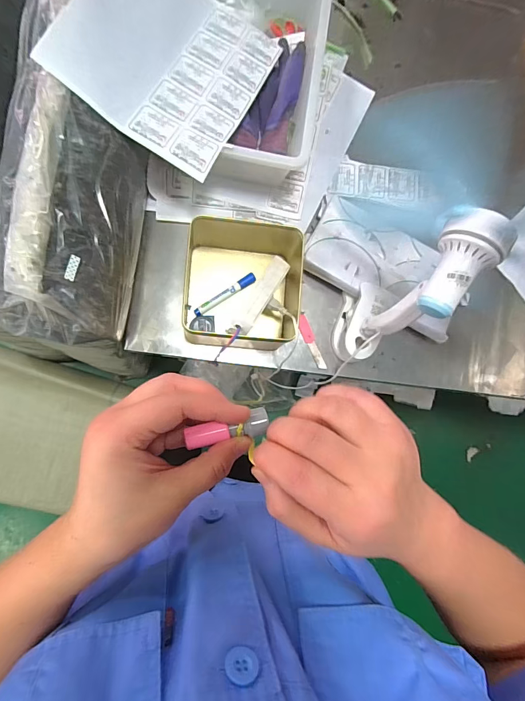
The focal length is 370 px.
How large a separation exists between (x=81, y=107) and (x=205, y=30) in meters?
0.277

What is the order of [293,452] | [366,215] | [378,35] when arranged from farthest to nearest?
1. [378,35]
2. [366,215]
3. [293,452]

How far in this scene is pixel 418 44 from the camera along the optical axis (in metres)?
0.874

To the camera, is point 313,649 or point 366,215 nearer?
point 313,649

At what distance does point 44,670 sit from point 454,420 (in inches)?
61.11

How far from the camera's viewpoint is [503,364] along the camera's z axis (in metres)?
0.797

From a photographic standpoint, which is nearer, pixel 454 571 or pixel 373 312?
pixel 454 571

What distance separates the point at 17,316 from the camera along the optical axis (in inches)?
19.03

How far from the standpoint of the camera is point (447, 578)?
0.784 ft

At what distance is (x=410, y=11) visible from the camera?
2.874ft

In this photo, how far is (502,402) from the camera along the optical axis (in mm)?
1390

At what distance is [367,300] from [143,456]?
574 mm

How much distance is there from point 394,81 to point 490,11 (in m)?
0.300

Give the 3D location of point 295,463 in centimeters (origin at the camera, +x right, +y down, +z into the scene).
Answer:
(1.6, 6.0, 18.6)

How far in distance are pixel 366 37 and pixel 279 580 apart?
999 mm

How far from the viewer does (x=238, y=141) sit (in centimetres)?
68.1

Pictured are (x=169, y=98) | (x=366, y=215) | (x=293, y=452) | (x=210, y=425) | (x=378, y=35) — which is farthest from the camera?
(x=378, y=35)

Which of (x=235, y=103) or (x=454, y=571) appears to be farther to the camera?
(x=235, y=103)

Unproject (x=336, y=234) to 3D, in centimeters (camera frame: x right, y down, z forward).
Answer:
(13.3, -20.5, 71.6)

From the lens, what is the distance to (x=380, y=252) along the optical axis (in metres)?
0.731

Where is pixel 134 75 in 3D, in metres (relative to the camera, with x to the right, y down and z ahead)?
(-0.199, -0.412, 0.603)

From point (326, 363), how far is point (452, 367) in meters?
0.265

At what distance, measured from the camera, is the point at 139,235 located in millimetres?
664
